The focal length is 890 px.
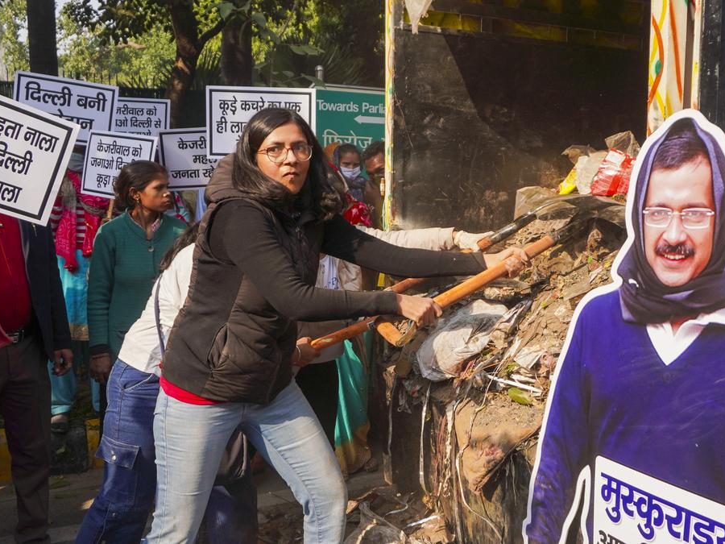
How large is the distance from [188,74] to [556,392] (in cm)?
894

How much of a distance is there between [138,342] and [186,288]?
315 millimetres

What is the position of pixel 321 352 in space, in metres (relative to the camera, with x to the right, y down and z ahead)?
(-0.20, 0.39, 4.32)

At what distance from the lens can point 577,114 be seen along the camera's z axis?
5.36m

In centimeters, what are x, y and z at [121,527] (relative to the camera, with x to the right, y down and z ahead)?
(-97, 102, 352)

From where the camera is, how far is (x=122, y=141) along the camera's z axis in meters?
5.99

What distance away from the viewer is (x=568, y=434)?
3.00m

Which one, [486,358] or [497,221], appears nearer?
[486,358]

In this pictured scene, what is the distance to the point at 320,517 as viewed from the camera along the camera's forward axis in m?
3.09

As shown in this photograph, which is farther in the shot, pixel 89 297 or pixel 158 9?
pixel 158 9

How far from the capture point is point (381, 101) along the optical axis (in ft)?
29.7

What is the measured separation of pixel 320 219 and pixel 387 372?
1.89 meters

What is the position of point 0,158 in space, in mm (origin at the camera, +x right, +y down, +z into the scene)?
(-1510, -474, 3655)

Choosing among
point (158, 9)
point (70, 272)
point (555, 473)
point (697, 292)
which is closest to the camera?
point (697, 292)

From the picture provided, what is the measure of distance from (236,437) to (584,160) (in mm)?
2413

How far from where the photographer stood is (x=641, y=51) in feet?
18.0

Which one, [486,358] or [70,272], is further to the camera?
[70,272]

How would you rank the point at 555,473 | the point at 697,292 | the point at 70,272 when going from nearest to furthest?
1. the point at 697,292
2. the point at 555,473
3. the point at 70,272

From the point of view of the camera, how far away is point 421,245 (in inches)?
160

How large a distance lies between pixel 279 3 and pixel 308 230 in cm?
854

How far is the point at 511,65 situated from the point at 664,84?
2422 mm

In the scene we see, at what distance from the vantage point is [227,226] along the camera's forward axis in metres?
2.82

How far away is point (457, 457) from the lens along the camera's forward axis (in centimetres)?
372
